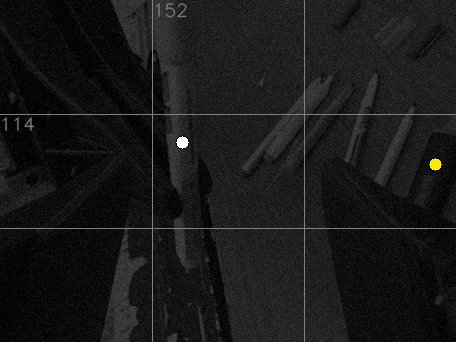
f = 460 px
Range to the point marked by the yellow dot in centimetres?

about 33.2 centimeters

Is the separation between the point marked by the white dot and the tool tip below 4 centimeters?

yep

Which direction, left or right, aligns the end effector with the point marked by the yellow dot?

right

